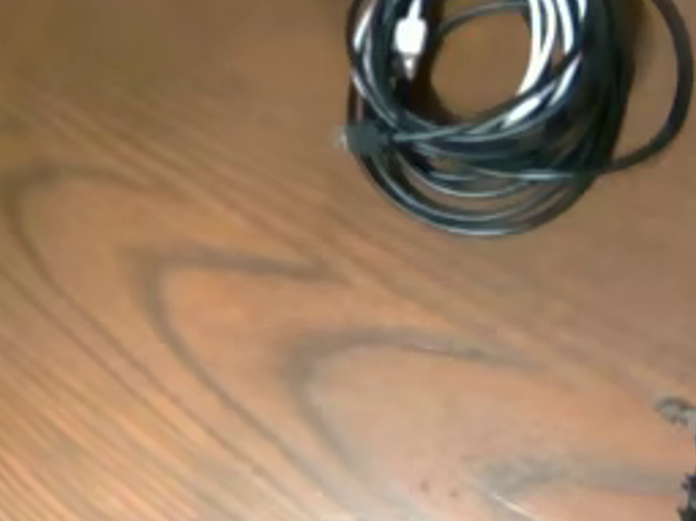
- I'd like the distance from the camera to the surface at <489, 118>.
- about 36.9 cm
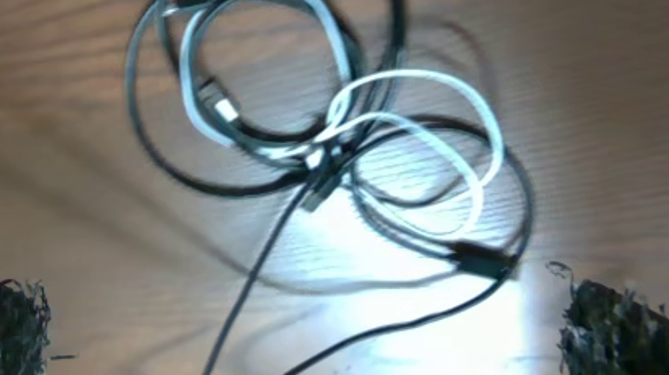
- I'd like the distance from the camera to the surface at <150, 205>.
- about 36.2 cm
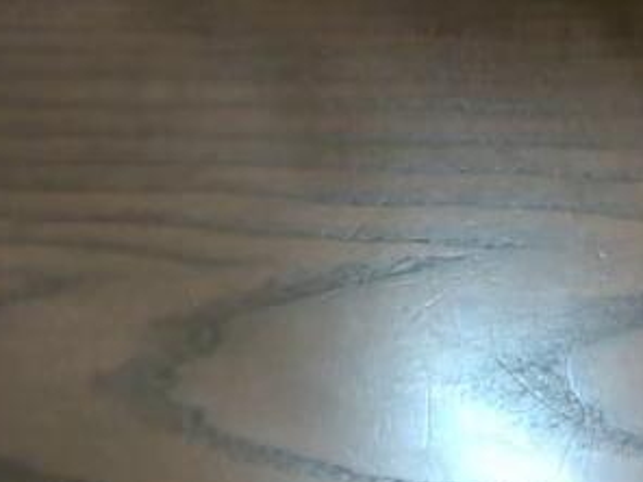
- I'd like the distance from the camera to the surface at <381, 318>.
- about 19.4 cm
